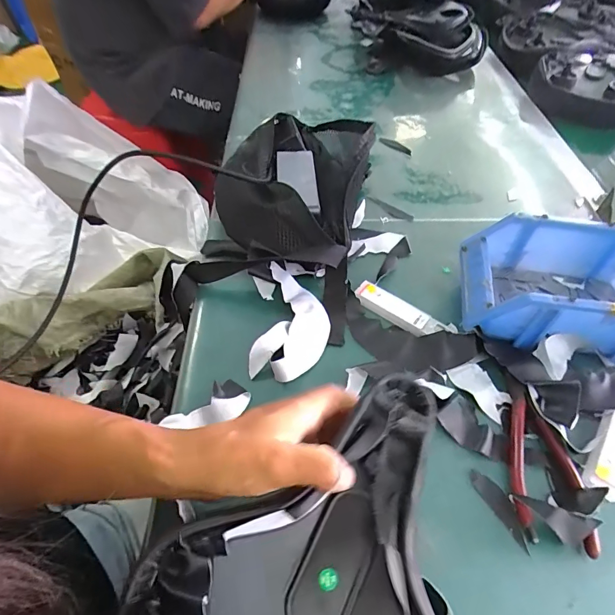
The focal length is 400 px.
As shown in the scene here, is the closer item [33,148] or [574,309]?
[574,309]

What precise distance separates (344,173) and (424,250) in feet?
0.442

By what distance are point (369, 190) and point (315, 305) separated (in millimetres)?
227

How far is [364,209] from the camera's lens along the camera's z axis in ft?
1.749

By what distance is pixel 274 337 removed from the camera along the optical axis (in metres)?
0.377

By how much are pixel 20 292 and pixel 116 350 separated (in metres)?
0.256

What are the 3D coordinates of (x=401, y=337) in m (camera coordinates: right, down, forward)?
(0.093, 0.030, 0.397)

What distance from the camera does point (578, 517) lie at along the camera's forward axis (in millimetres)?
279

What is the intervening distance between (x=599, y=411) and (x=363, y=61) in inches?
34.46

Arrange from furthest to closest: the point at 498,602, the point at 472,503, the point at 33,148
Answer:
the point at 33,148, the point at 472,503, the point at 498,602

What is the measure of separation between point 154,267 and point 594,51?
103.4cm

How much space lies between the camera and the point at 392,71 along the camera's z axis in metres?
0.875

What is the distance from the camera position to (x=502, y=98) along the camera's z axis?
2.855ft

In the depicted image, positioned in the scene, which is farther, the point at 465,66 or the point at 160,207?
the point at 160,207

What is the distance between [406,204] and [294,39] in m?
0.796

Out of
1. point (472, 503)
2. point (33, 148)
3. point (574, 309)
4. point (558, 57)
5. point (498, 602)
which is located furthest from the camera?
point (33, 148)

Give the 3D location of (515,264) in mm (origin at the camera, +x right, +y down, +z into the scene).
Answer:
(233, -48, 448)

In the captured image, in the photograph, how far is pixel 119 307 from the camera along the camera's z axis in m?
0.848

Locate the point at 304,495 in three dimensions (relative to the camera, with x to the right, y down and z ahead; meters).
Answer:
(-0.002, 0.108, 0.230)

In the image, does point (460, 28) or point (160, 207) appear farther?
point (160, 207)

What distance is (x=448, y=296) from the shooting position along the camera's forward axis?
44.2 cm

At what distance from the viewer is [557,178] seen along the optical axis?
0.691 meters

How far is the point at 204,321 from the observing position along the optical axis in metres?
0.429
